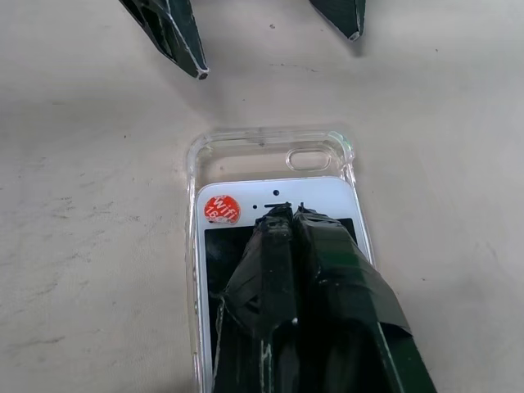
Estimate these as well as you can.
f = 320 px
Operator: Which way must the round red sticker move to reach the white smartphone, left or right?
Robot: Right
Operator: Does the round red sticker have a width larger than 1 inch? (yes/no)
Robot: No
